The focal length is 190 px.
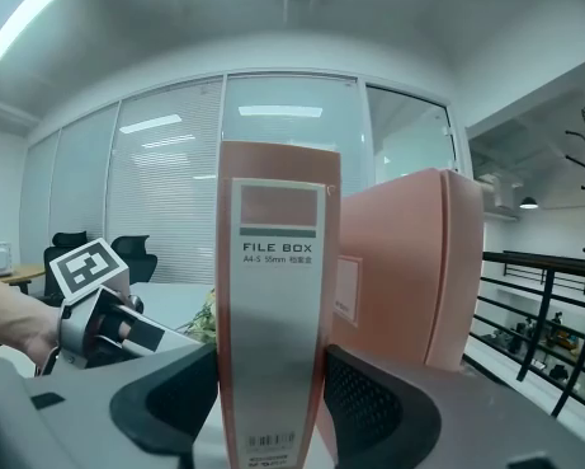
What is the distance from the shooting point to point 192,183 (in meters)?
1.319

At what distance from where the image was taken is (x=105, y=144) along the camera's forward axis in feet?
4.196

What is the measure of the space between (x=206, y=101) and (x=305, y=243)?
1.822 metres

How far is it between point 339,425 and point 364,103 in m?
1.855

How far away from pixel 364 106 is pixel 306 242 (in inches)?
70.10

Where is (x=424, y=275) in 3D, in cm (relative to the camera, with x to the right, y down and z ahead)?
(8.3, 2.4, 10.8)

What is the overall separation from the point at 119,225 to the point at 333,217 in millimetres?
1917

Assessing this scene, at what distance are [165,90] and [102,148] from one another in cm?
84.0

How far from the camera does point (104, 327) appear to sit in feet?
0.335

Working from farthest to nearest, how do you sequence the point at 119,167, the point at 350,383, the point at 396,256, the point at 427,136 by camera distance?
the point at 427,136, the point at 119,167, the point at 396,256, the point at 350,383

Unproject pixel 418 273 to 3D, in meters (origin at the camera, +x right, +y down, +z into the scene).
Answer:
(0.081, 0.024, 0.112)

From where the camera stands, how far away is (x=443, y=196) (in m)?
0.097

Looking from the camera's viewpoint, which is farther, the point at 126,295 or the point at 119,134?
the point at 119,134

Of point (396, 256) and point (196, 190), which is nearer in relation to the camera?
point (396, 256)

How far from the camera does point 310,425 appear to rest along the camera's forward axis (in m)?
0.082

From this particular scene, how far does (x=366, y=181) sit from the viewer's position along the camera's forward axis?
1405 millimetres

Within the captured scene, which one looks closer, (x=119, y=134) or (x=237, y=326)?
(x=237, y=326)

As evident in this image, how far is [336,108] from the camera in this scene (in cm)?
140.0

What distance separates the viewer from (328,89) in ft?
4.593

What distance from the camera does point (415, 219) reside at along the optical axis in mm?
117

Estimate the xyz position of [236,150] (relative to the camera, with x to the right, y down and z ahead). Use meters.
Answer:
(-0.023, -0.036, 0.077)

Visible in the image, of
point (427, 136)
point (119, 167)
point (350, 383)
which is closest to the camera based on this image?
point (350, 383)

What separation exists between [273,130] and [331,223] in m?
1.506
